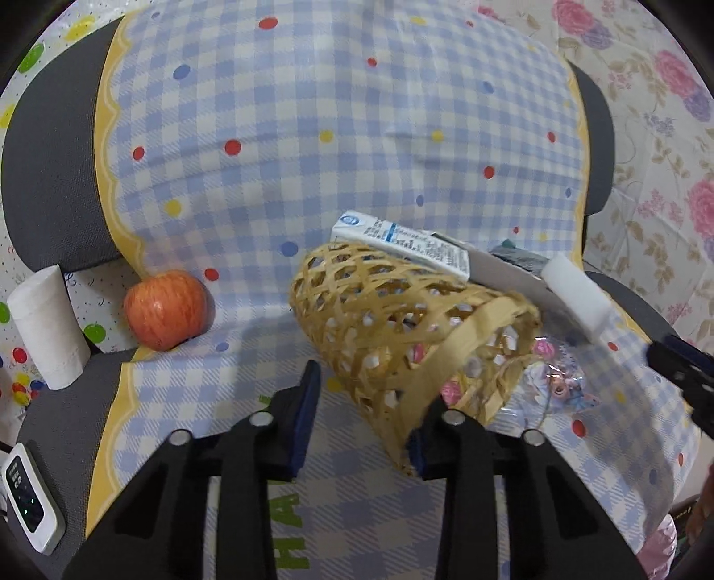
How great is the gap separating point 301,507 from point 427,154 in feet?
0.935

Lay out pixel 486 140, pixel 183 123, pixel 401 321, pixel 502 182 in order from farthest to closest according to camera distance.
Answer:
pixel 502 182 > pixel 486 140 > pixel 183 123 > pixel 401 321

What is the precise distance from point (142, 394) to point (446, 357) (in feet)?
0.732

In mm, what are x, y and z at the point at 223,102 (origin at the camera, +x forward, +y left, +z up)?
(146, 97, 147)

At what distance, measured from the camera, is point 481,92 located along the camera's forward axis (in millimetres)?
199

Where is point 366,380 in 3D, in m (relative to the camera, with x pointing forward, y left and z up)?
(0.095, -0.004, -0.028)

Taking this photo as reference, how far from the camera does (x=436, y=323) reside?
0.087 meters

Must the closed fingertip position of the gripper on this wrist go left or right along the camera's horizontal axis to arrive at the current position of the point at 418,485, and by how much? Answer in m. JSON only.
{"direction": "right", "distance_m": 0.032}

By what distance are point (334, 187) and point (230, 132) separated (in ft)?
0.315

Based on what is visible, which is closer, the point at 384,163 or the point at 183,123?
the point at 183,123

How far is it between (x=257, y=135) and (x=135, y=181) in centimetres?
10.9

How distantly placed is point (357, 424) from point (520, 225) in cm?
30.2

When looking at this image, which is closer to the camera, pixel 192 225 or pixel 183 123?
pixel 183 123

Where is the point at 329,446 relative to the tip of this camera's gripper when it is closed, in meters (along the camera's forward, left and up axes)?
(0.009, 0.015, -0.047)

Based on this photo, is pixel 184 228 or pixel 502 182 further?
pixel 502 182

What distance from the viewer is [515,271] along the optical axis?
0.203 m

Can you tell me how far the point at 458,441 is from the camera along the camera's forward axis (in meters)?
0.066

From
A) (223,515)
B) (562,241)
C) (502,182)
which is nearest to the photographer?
(223,515)

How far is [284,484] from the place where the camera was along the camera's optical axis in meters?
0.121

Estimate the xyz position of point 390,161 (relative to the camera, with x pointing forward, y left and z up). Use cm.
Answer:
(21.6, -3.0, 12.2)

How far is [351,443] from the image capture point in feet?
0.459

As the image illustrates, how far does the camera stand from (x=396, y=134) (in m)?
0.207

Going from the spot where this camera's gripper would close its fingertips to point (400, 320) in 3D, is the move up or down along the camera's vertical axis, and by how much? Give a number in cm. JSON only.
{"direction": "up", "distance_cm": 2.8}

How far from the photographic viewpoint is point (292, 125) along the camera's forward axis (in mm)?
170

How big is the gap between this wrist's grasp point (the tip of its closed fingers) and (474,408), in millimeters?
78

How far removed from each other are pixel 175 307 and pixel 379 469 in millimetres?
188

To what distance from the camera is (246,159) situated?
174mm
